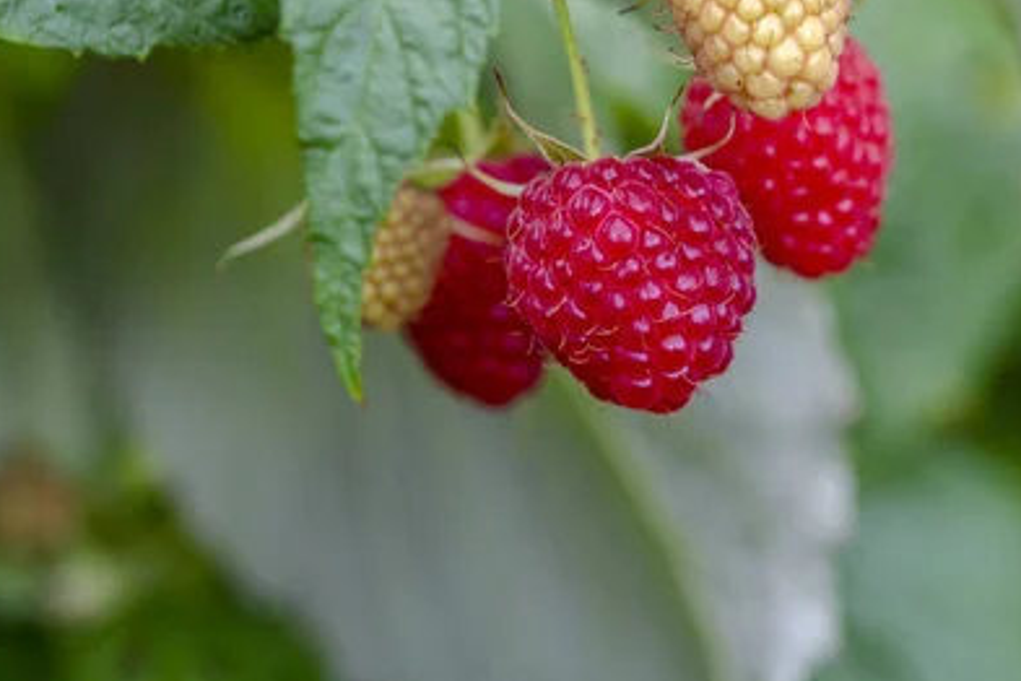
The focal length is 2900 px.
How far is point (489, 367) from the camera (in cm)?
26.4
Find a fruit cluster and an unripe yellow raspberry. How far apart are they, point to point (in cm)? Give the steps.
Fruit cluster: pixel (661, 214), depth ≈ 24.1 cm
Unripe yellow raspberry: pixel (762, 1), depth ≈ 23.0 cm
Difference in the image plane ≈ 1.9 cm
Depth difference = 24.1 - 23.0 = 1.1 cm
Distance = √(difference in the image plane² + depth difference²) = √(1.9² + 1.1²) = 2.2 cm
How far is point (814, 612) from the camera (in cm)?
32.2
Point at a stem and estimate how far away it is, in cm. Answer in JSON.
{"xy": [572, 55], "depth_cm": 24.3}
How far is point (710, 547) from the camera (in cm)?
33.0
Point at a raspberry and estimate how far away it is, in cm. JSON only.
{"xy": [635, 274], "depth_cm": 24.1}
